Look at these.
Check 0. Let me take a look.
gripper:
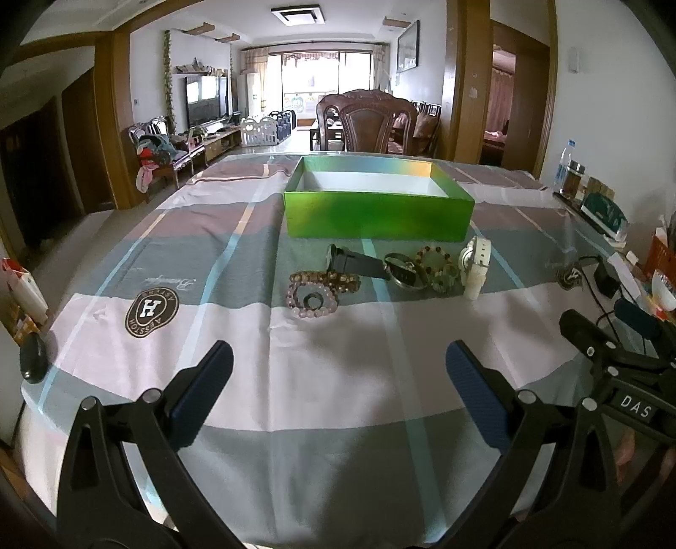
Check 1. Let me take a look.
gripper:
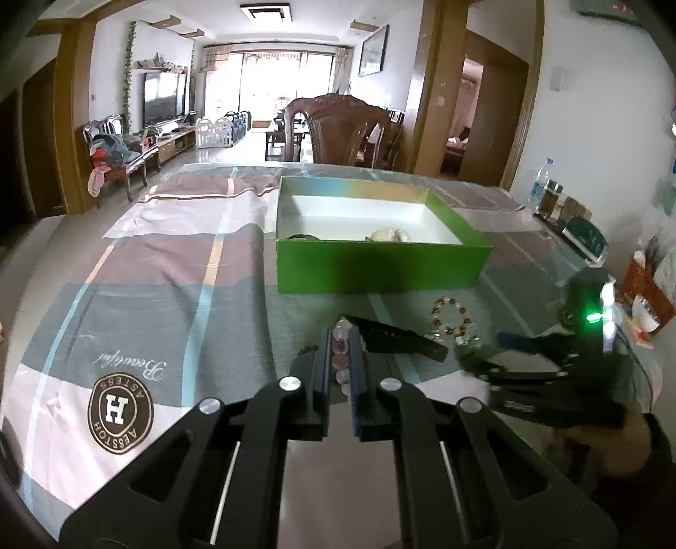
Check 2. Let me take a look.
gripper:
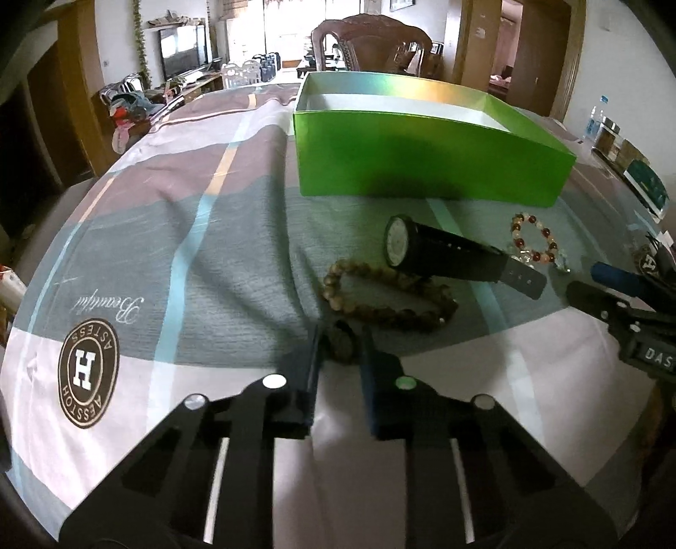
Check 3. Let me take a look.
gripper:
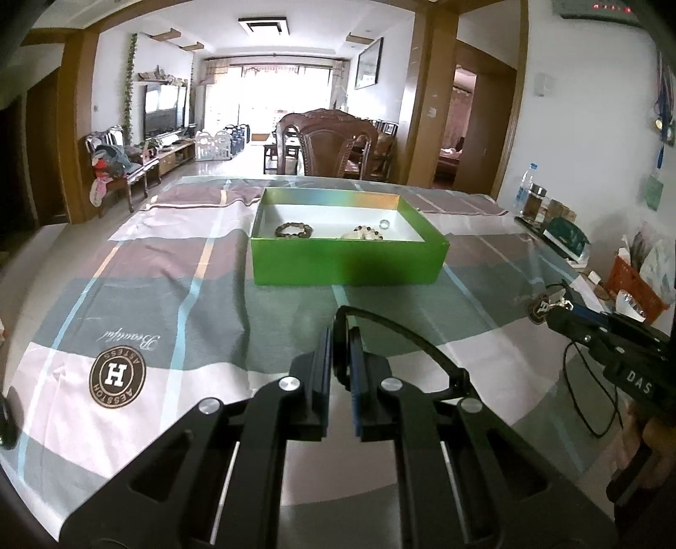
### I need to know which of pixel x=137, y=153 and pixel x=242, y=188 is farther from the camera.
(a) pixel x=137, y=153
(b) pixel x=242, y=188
(a) pixel x=137, y=153

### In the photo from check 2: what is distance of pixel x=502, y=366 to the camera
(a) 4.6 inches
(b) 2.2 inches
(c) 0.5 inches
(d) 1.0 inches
(a) 4.6 inches

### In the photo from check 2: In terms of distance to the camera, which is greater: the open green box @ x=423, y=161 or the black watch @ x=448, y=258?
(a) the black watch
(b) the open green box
(b) the open green box

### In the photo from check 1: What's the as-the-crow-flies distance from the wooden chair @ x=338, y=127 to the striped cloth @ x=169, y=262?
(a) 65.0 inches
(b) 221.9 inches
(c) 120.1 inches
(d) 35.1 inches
(d) 35.1 inches

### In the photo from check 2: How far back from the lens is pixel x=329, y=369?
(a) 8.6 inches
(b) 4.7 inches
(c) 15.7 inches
(b) 4.7 inches

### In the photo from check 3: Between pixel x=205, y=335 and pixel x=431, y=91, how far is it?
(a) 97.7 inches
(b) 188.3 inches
(a) 97.7 inches

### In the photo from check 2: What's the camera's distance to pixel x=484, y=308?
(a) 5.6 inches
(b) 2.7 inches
(a) 5.6 inches

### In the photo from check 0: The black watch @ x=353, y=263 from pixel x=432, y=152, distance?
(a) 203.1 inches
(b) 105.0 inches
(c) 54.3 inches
(b) 105.0 inches

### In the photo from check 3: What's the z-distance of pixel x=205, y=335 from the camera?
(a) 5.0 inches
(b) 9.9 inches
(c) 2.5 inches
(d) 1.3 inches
(b) 9.9 inches

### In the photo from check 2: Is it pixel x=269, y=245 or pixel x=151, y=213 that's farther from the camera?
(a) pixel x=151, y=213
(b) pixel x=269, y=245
(a) pixel x=151, y=213

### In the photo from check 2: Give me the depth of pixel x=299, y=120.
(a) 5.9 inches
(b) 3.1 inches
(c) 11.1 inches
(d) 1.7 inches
(a) 5.9 inches

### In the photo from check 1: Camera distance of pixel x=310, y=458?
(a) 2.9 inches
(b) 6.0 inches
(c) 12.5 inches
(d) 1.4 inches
(b) 6.0 inches

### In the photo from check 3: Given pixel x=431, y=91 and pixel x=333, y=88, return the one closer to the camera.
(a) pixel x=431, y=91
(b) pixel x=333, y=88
(a) pixel x=431, y=91

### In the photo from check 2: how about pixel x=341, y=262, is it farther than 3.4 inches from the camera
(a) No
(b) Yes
(b) Yes

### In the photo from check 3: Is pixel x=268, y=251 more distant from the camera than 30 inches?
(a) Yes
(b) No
(b) No

